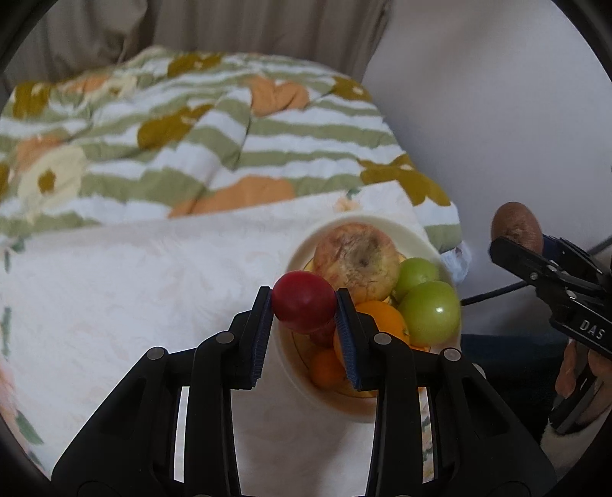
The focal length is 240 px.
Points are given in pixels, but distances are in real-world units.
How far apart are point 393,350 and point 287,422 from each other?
154mm

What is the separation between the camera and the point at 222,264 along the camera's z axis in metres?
0.206

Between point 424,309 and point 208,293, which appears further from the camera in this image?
point 208,293

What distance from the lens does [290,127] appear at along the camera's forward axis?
0.622m

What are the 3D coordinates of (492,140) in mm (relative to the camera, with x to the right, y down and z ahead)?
(559, -277, 491)

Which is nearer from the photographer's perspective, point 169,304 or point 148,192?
point 169,304

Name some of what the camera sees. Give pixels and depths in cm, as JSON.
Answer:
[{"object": "small red fruit", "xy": [302, 304], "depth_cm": 10.2}]

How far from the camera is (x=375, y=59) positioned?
0.892m

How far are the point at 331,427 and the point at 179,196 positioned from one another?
40.7 cm

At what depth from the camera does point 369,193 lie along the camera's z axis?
0.957 ft

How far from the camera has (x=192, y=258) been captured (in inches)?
7.90

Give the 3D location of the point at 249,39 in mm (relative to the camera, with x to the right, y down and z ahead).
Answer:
(-271, -954, 837)

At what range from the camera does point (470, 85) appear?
500 mm

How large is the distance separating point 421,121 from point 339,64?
668 mm

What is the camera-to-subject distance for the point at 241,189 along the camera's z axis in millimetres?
431

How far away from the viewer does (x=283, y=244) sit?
0.233 metres

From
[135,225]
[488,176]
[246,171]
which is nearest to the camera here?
[135,225]

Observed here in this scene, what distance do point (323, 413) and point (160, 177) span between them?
424 mm
